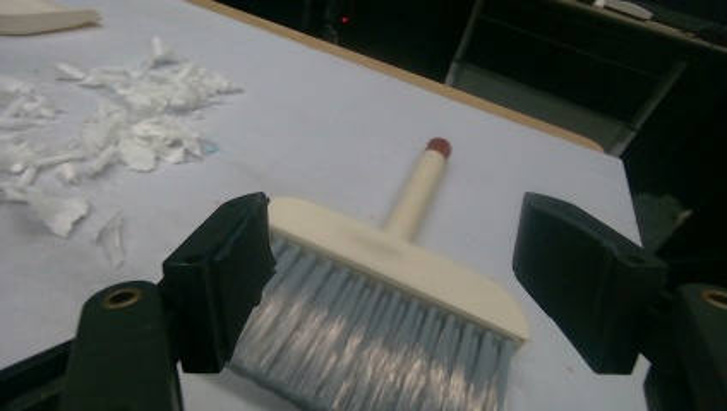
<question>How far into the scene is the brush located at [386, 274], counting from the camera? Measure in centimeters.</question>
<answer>Roughly 19.5 cm.</answer>
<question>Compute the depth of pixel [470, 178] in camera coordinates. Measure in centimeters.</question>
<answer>Roughly 32.5 cm.</answer>
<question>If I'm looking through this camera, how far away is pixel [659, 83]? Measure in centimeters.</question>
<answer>Roughly 133.5 cm.</answer>
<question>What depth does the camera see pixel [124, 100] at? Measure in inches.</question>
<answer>Roughly 12.1 in.</answer>
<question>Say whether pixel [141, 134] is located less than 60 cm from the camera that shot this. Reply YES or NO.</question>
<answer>YES.</answer>
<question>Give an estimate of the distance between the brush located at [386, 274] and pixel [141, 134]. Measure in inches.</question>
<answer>Roughly 8.4 in.</answer>
